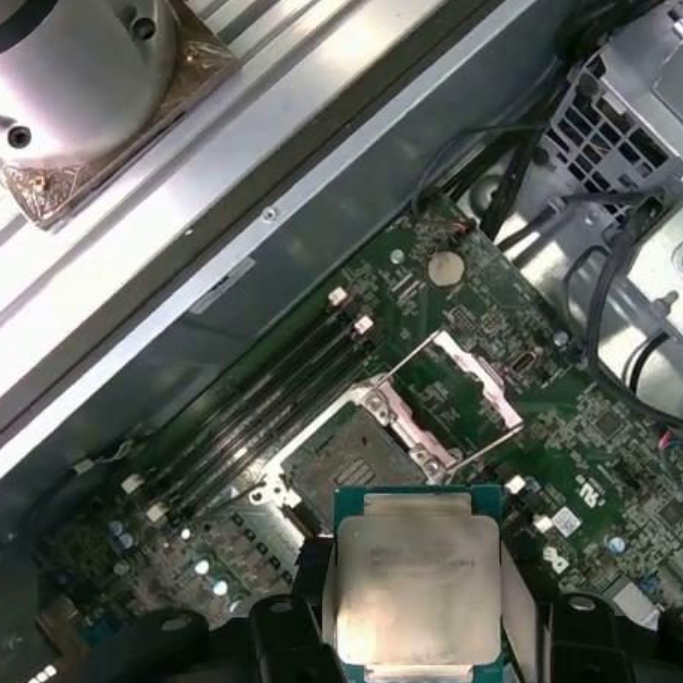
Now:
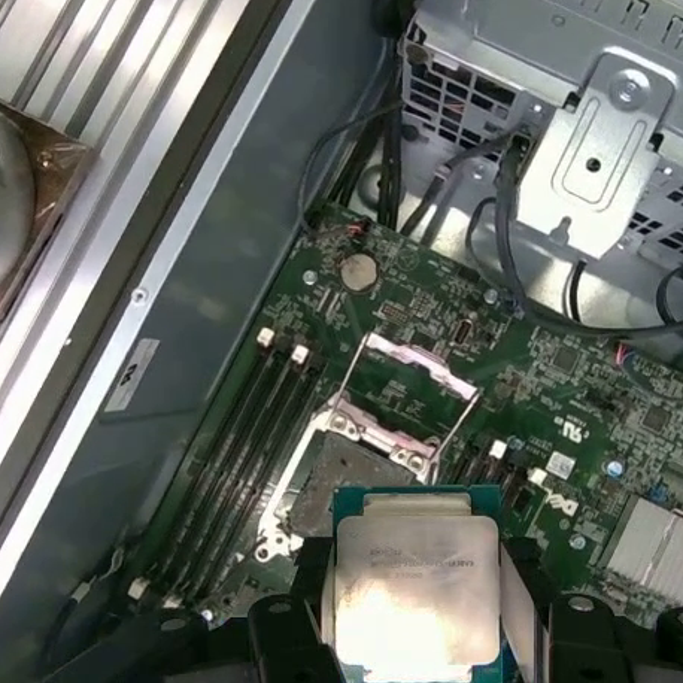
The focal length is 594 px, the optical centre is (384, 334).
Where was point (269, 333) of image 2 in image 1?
[341, 294]
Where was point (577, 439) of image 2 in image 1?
[591, 503]
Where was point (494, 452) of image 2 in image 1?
[510, 485]
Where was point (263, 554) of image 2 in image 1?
[257, 497]
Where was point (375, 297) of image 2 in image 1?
[451, 298]
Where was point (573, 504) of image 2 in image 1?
[564, 563]
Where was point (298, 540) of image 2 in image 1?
[296, 497]
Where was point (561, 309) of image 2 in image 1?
[621, 375]
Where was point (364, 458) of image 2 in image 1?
[385, 444]
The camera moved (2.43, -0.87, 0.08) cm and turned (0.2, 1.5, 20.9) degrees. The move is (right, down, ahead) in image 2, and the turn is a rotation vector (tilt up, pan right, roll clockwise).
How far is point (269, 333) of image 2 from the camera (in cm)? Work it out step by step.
Match in image 1: (341, 294)
Lens distortion: small
Corrected for the turn = (341, 294) rotated by (-0.2, -1.5, -20.9) degrees = (315, 317)
Parallax in x = 315 − 269 = 46 px
Pixels from centre = 315 − 384 = -69 px
Depth = (focal length × move right − pixels from centre × move ahead) ÷ parallax = (594 × 2.43 − (-69) × 0.08) ÷ 46 = (1443.42 − (-5.52)) ÷ 46 = 1448.94 ÷ 46 = 31.5 cm
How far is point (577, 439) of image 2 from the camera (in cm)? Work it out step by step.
Match in image 1: (591, 503)
Lens distortion: small
Corrected for the turn = (591, 503) rotated by (-0.2, -1.5, -20.9) degrees = (621, 422)
Parallax in x = 621 − 577 = 44 px
Pixels from centre = 621 − 384 = 237 px
Depth = (focal length × move right − pixels from centre × move ahead) ÷ parallax = (594 × 2.43 − 237 × 0.08) ÷ 44 = (1443.42 − 18.96) ÷ 44 = 1424.46 ÷ 44 = 32.4 cm
